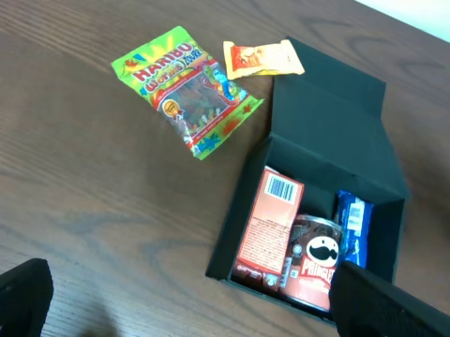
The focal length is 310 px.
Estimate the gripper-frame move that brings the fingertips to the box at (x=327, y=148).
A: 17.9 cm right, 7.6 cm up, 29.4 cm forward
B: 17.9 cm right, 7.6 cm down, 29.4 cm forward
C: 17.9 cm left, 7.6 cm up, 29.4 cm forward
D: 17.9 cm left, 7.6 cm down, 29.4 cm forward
B
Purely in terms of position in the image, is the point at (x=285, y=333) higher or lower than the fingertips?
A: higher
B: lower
B
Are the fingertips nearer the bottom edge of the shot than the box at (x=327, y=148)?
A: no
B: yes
B
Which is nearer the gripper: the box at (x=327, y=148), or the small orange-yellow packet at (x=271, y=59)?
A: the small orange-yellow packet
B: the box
B
